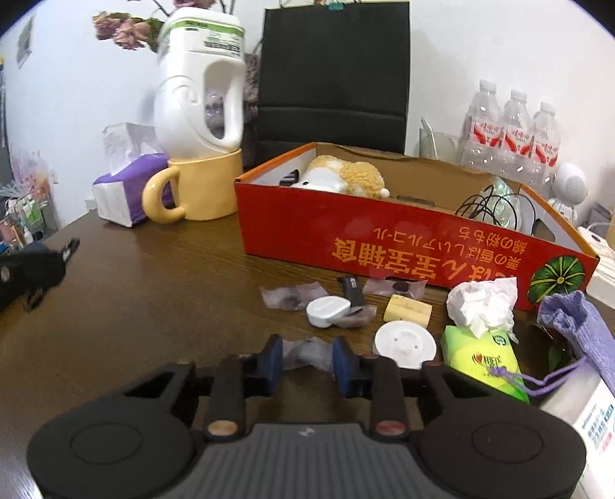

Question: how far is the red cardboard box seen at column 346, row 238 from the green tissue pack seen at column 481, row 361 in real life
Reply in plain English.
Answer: A string stretched from the green tissue pack seen at column 481, row 361 to the red cardboard box seen at column 346, row 238 would measure 13.0 cm.

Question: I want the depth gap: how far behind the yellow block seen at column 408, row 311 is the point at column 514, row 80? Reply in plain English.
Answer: Measured from the camera, the point at column 514, row 80 sits behind the yellow block seen at column 408, row 311 by 13.5 cm.

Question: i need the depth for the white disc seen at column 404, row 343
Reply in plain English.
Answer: The camera sees the white disc seen at column 404, row 343 at a depth of 16.5 cm.

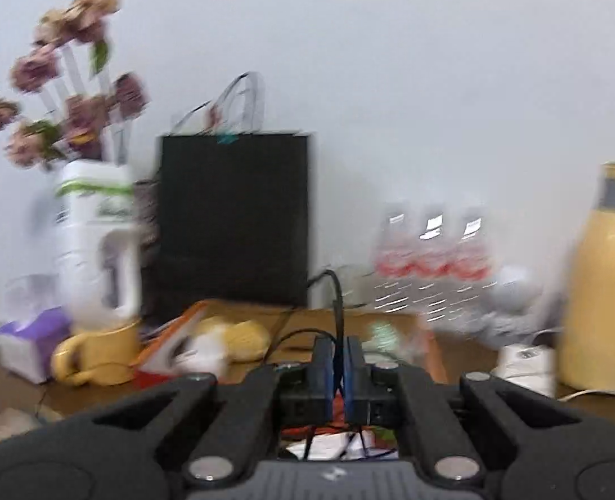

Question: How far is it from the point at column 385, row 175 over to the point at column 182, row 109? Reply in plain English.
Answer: Measured point to point, the point at column 385, row 175 and the point at column 182, row 109 are 39.0 cm apart.

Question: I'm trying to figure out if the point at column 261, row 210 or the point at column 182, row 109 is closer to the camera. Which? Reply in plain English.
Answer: In the comparison between the point at column 261, row 210 and the point at column 182, row 109, the closer to the camera is the point at column 261, row 210.

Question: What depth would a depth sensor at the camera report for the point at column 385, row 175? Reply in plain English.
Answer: From the viewpoint of this photo, the point at column 385, row 175 is 67.3 cm away.

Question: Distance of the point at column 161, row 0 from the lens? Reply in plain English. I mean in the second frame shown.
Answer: The camera sees the point at column 161, row 0 at a depth of 68.6 cm.

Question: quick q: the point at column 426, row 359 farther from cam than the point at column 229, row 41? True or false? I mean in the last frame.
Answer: False.

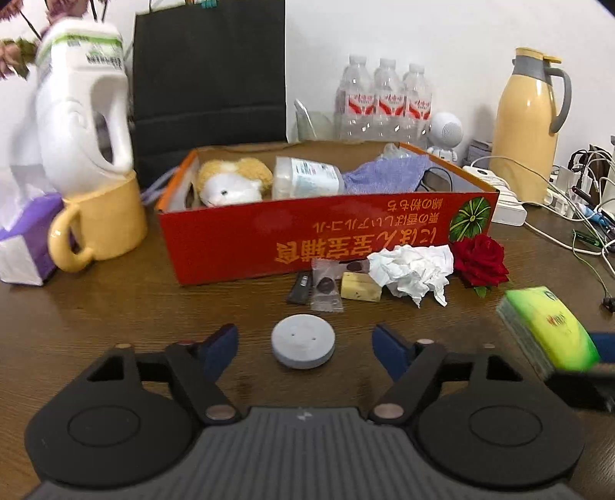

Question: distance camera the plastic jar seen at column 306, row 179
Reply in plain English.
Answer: The estimated depth of the plastic jar seen at column 306, row 179 from the camera is 32.2 cm.

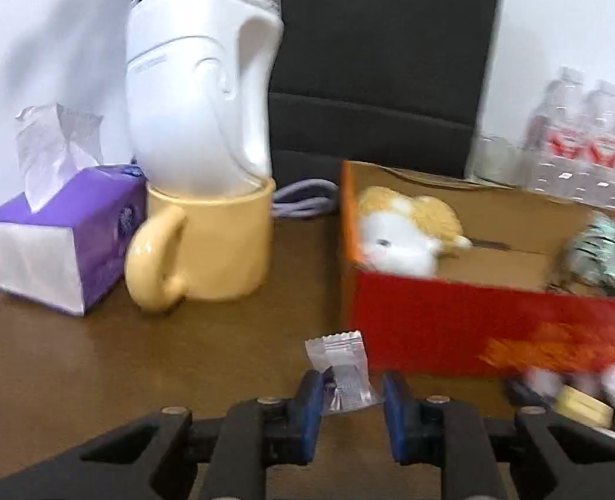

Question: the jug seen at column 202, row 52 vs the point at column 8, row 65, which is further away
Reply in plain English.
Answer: In terms of distance to the camera, between the jug seen at column 202, row 52 and the point at column 8, row 65 the larger belongs to the point at column 8, row 65.

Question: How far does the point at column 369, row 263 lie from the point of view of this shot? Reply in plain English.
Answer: The depth at the point at column 369, row 263 is 32.2 cm.

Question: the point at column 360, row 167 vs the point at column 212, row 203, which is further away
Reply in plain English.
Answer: Seen from the camera, of the point at column 360, row 167 and the point at column 212, row 203 the further one is the point at column 360, row 167.

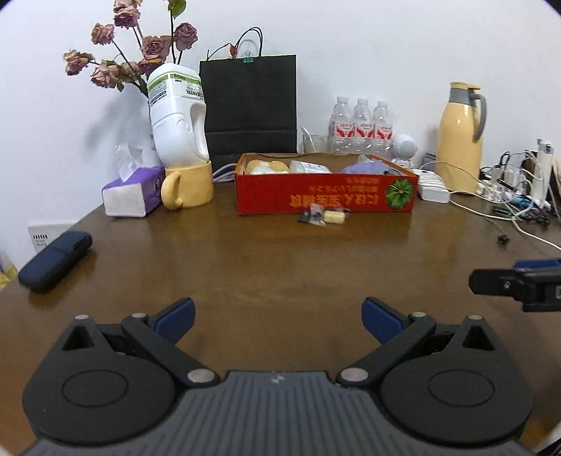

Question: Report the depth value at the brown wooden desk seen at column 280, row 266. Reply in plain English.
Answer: The brown wooden desk seen at column 280, row 266 appears at a camera distance of 29.8 cm.

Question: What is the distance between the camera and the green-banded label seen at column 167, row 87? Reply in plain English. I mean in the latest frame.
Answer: The green-banded label seen at column 167, row 87 is at a depth of 39.4 cm.

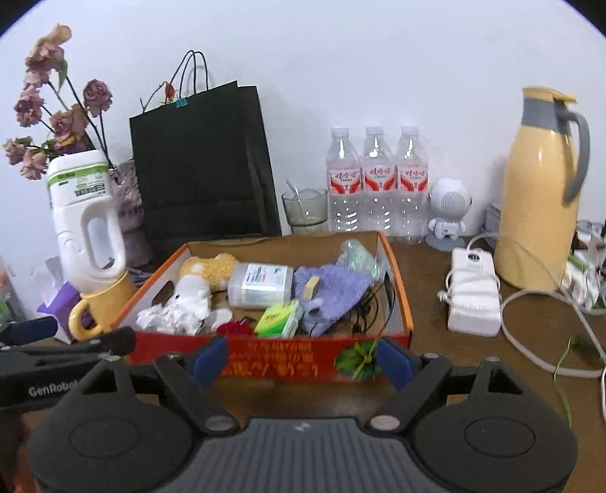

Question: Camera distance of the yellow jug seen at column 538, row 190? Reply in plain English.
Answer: As far as I can tell, the yellow jug seen at column 538, row 190 is 27.5 cm from the camera.

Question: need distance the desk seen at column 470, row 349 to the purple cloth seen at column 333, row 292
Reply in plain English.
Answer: Measured in 3D, the distance from the desk seen at column 470, row 349 to the purple cloth seen at column 333, row 292 is 18.3 cm.

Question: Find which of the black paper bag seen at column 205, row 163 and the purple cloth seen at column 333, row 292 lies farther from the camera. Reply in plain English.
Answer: Looking at the black paper bag seen at column 205, row 163 and the purple cloth seen at column 333, row 292, the one further back is the black paper bag.

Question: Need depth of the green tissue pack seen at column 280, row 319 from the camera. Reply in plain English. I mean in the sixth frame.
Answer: The green tissue pack seen at column 280, row 319 lies at roughly 32.0 cm from the camera.

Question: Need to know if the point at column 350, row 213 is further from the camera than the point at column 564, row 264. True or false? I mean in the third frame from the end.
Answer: False.

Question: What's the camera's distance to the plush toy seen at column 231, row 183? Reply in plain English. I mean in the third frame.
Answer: The z-distance from the camera to the plush toy seen at column 231, row 183 is 30.7 cm.

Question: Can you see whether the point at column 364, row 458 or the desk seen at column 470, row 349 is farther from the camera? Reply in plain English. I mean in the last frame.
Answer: Between the desk seen at column 470, row 349 and the point at column 364, row 458, the one that lies farther from the camera is the desk seen at column 470, row 349.

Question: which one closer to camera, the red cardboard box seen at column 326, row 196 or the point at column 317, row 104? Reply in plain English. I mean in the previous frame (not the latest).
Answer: Of the red cardboard box seen at column 326, row 196 and the point at column 317, row 104, the shallower in depth is the red cardboard box seen at column 326, row 196.

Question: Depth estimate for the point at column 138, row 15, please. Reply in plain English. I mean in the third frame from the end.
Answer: The point at column 138, row 15 has a depth from the camera of 24.6 cm.

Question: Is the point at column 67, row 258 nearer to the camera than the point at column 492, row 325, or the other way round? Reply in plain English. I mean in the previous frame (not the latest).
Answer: Between the point at column 492, row 325 and the point at column 67, row 258, the one that comes first in depth is the point at column 492, row 325.

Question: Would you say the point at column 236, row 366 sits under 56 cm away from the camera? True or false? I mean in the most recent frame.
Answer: True.

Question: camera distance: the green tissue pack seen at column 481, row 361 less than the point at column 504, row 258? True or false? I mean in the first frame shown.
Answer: True.

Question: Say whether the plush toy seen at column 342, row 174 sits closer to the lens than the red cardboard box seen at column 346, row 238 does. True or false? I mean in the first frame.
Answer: False.

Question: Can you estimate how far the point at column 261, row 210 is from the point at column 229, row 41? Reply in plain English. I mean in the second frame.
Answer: The estimated distance from the point at column 261, row 210 to the point at column 229, row 41 is 32.8 cm.

